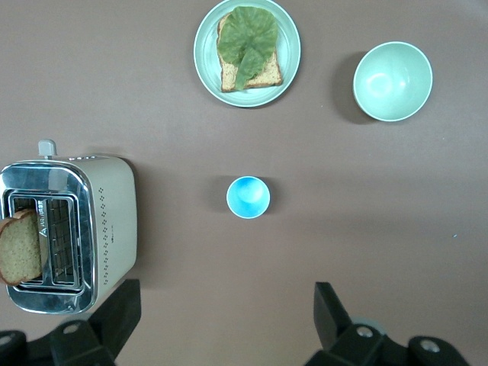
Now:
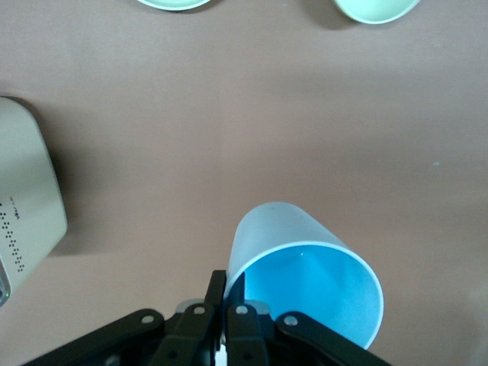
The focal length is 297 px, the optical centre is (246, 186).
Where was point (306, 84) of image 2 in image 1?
[337, 162]
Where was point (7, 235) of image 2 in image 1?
[104, 253]
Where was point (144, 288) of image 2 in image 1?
[185, 328]
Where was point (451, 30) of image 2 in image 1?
[453, 129]
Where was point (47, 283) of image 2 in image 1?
hidden
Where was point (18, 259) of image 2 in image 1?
[106, 274]
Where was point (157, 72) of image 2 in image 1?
[225, 146]
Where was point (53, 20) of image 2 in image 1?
[161, 110]
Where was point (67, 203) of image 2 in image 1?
[139, 241]
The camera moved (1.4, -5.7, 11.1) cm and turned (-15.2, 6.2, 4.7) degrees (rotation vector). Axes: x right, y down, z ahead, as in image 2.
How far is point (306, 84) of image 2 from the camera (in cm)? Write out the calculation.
Same point in image 1: (337, 162)
Lens distortion: small
With the camera's turn undone = (337, 162) rotated by (15.2, -6.2, -4.7) degrees = (302, 74)
Shift in y = 74 - 84 = -10 px
Pixels from centre = 74 - 186 = -112 px
Depth = (focal length * move down - pixels from centre * move ahead) / shift = (297 * (-5.7) - (-112) * 11.1) / (-10) = (-1692.9 - (-1243.2)) / (-10) = -449.7 / (-10) = 45.0 cm
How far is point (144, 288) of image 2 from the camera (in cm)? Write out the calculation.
Same point in image 1: (185, 328)
Lens distortion: small
With the camera's turn undone = (185, 328) rotated by (15.2, -6.2, -4.7) degrees = (166, 248)
Shift in y = 248 - 288 = -40 px
Pixels from centre = 248 - 186 = 62 px
Depth = (focal length * move down - pixels from centre * move ahead) / shift = (297 * (-5.7) - 62 * 11.1) / (-40) = (-1692.9 - 688.2) / (-40) = -2381.1 / (-40) = 59.5 cm
